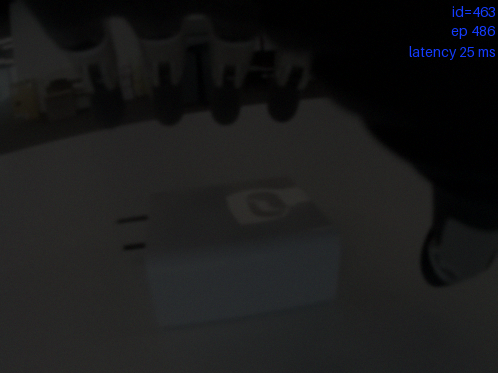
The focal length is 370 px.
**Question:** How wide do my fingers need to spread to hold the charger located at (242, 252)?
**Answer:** 2.5 in

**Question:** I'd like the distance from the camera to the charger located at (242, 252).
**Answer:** 4.6 in

